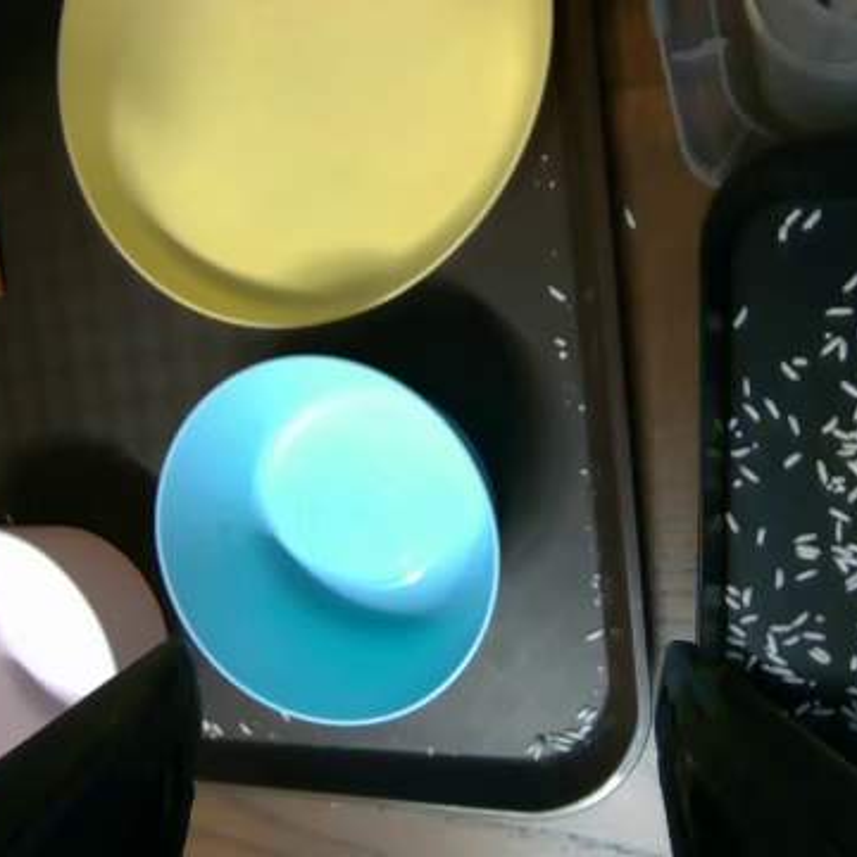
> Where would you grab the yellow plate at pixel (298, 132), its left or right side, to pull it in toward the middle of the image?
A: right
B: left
A
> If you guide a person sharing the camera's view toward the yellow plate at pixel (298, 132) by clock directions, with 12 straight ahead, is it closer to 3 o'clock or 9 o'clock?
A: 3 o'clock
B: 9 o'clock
B
